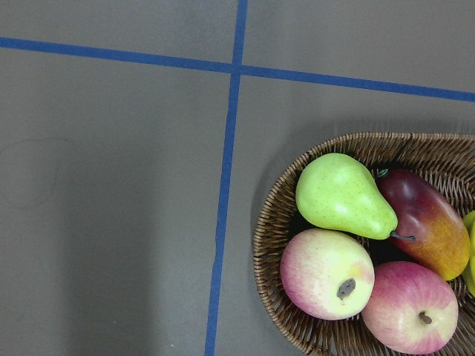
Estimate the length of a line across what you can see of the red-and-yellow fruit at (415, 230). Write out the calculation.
True span ≈ 6.2 cm
Edge pixels: (400, 249), (443, 197)
Span in pixels = √((443 - 400)² + (249 - 197)²) = 67 px
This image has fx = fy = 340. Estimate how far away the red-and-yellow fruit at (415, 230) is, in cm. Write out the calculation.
Distance from the camera = focal length · true span / span in pixels = 340 · 6.2 / 67 = 31.5 cm
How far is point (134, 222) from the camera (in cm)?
35.1
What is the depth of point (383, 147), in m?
0.338
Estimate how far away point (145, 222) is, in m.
0.352
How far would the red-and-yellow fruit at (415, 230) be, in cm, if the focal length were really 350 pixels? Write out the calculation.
Distance from the camera = focal length · true span / span in pixels = 350 · 6.2 / 67 = 32.4 cm
